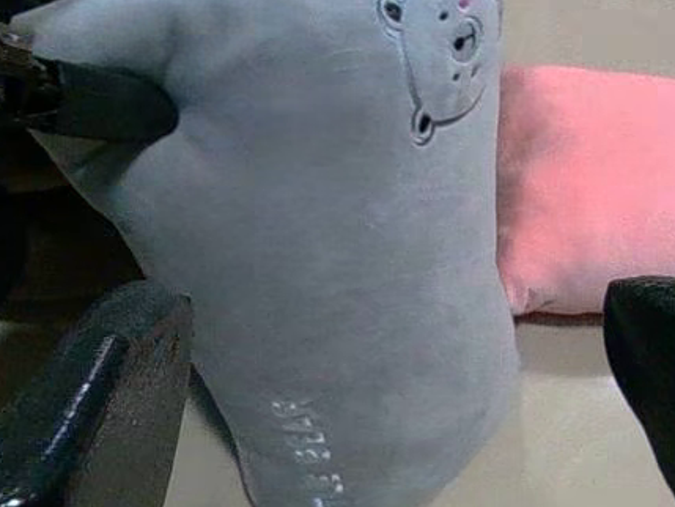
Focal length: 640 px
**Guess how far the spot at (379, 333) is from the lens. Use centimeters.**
35.2 centimeters

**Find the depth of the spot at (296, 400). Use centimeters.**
37.2 centimeters

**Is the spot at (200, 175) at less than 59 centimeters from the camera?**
yes

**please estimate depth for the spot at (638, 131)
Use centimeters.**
52.4 centimeters

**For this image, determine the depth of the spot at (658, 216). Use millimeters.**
485 millimeters

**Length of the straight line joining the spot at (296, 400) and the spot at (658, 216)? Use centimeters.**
31.3 centimeters

